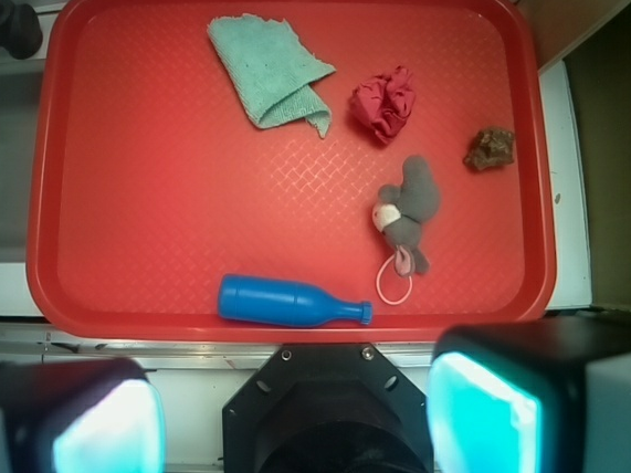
Input: Is the grey plush mouse seen at 408,210 at less than 11cm from the camera?
Output: no
Input: What depth does the camera see the spot at 75,10 at in centimeters?
Output: around 29cm
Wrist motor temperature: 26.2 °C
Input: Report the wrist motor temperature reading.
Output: The wrist motor temperature is 26.2 °C.
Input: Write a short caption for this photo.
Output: Assorted small items on a tray
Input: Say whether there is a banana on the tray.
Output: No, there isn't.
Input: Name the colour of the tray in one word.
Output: Red
